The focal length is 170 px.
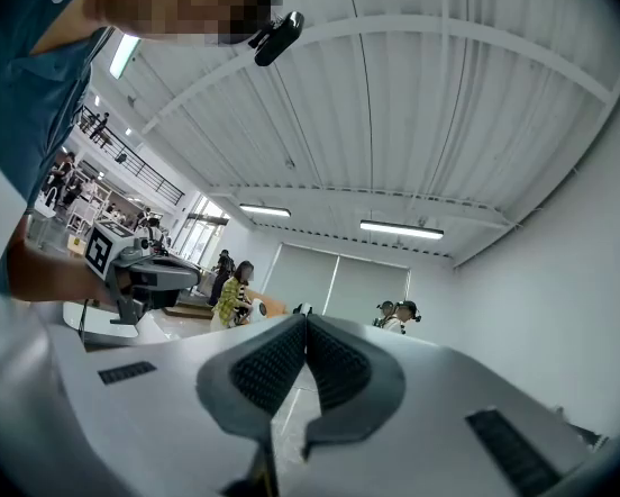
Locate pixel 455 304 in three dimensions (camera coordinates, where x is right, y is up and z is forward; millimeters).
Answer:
(3079, -1238, 2904)

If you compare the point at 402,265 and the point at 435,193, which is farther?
the point at 402,265

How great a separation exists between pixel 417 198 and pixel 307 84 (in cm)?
183.3

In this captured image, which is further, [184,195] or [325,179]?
[184,195]

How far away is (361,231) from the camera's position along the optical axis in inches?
135.21

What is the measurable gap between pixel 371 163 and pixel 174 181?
870.5cm

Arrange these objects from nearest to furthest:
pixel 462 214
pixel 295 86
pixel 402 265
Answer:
1. pixel 295 86
2. pixel 462 214
3. pixel 402 265

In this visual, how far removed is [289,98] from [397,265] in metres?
3.746

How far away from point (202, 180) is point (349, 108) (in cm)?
331.7

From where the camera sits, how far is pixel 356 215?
2877 mm

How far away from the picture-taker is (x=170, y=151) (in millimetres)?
2316

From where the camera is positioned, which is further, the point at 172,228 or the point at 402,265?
the point at 172,228

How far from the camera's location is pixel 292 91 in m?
1.148

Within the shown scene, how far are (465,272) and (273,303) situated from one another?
170.78 inches

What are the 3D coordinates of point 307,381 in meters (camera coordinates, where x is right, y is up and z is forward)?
(-0.046, -2.142, 2.376)

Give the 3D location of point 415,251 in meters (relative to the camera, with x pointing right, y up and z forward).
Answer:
(2.397, -0.092, 3.532)

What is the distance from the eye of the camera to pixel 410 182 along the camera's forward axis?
1.762 metres

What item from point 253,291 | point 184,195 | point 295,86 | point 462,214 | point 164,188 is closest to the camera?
point 295,86

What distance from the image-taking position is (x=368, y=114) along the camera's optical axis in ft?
3.845

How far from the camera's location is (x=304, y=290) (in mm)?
4229

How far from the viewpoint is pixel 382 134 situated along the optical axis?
1318 mm

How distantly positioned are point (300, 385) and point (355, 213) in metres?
2.898

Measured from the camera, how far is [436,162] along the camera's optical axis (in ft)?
4.474
